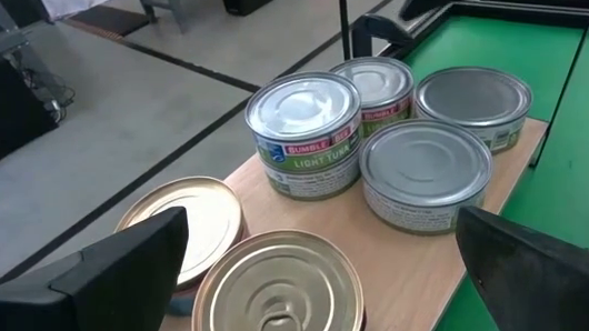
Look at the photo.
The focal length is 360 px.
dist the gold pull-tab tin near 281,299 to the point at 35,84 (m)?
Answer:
They're about 2.707 metres apart.
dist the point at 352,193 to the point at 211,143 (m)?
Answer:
They're about 1.652 metres apart.
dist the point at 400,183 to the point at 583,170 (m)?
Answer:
They're about 0.188 metres apart.
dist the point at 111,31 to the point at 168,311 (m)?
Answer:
They're about 3.844 metres apart.
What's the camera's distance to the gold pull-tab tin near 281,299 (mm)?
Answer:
185 millimetres or so.
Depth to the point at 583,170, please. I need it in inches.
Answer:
Maybe 12.0 inches.
